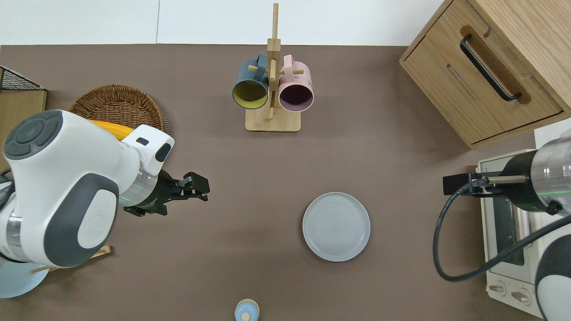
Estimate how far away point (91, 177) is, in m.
0.358
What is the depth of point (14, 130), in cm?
33.1
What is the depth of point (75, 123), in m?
0.348
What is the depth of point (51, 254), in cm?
32.6
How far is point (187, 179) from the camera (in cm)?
55.0
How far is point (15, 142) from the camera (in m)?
0.320
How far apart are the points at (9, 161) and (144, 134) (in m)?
0.183
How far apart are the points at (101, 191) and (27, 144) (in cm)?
8.6
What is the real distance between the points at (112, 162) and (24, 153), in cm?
9.1
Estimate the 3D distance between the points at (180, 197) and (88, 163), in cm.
21.9
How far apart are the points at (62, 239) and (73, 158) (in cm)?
8.7
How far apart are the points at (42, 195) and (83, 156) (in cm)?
5.5
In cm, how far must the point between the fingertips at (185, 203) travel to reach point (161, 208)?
4.7
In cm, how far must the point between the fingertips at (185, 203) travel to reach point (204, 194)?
6.2
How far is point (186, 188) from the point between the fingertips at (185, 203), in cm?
7.4
